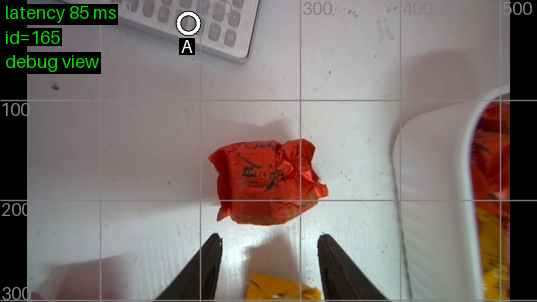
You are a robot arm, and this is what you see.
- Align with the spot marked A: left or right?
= left
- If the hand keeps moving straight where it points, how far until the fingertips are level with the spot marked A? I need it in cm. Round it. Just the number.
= 8
